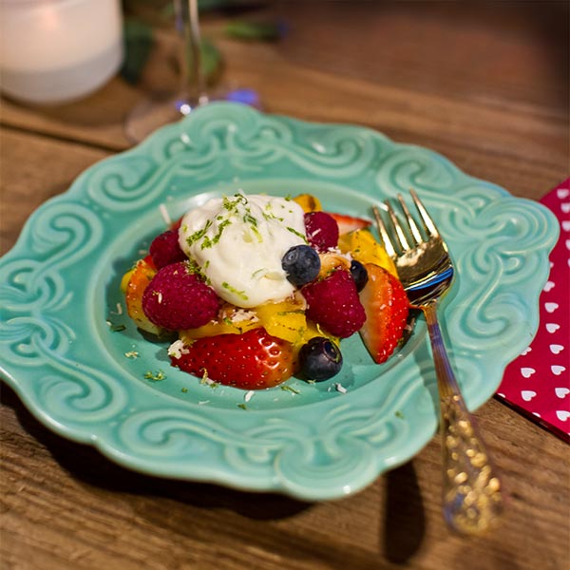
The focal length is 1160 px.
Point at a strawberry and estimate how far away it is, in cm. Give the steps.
Pixel: (239, 359)
Edges: (171, 357), (294, 361)
Span in pixels = √((294 - 171)² + (361 - 357)²) = 123 px
Actual span ≈ 4.4 cm
Distance = focal length · actual span / span in pixels = 1160 · 4.4 / 123 = 41.5 cm
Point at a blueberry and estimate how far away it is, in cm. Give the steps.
Pixel: (301, 264)
Edges: (299, 286), (302, 245)
Span in pixels = √((302 - 299)² + (286 - 245)²) = 41 px
Actual span ≈ 1.4 cm
Distance = focal length · actual span / span in pixels = 1160 · 1.4 / 41 = 39.6 cm
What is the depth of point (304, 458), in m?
0.367
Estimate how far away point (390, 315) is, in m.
0.422
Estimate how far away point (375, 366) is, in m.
0.421
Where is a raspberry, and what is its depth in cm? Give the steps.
Pixel: (179, 299)
Edges: (144, 290), (218, 309)
Span in pixels = √((218 - 144)² + (309 - 290)²) = 76 px
Actual span ≈ 2.7 cm
Distance = focal length · actual span / span in pixels = 1160 · 2.7 / 76 = 41.2 cm
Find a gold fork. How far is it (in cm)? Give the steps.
Pixel: (456, 421)
Edges: (399, 196), (479, 532)
Span in pixels = √((479 - 399)² + (532 - 196)²) = 345 px
Actual span ≈ 11.1 cm
Distance = focal length · actual span / span in pixels = 1160 · 11.1 / 345 = 37.3 cm
